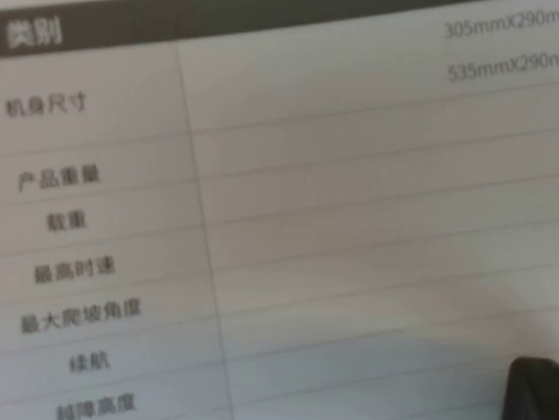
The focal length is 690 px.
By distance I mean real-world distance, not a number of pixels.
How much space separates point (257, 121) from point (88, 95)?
0.03 metres

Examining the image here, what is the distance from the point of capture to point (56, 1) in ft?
0.37

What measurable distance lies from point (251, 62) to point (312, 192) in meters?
0.02

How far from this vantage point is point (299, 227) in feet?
0.38

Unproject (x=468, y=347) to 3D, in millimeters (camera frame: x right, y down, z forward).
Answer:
(32, 24, 116)

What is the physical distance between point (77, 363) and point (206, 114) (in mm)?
46

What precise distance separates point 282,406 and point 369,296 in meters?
0.02

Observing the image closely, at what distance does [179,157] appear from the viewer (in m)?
0.11

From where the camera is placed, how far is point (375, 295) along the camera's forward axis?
11.5cm

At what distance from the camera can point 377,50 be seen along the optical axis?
0.381ft

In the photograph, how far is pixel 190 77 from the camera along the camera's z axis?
0.11 meters

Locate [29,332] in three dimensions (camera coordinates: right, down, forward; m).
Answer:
(-0.040, 0.020, 0.111)

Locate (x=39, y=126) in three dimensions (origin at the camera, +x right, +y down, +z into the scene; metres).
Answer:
(-0.038, -0.013, 0.112)

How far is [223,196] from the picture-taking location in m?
0.11

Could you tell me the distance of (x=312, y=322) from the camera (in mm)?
115

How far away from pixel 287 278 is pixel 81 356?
36mm

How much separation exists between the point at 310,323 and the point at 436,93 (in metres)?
0.04

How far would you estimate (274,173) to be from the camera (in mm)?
114
